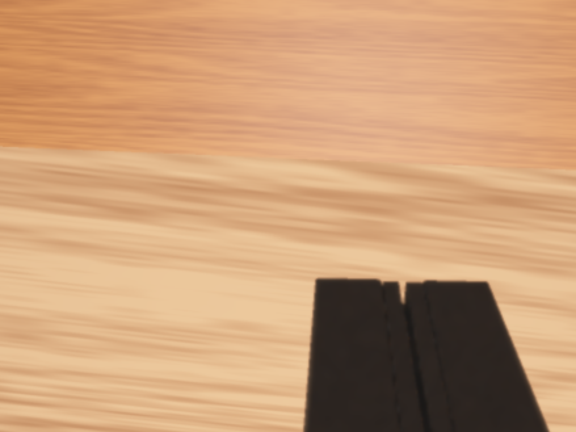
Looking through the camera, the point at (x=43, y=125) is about 24.6cm away.
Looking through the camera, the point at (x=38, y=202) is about 26.3cm away.
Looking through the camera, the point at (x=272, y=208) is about 25.9cm away.
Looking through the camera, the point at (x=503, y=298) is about 27.6cm away.
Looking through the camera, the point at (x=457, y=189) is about 25.1cm away.
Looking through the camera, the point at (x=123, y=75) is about 23.4cm away.
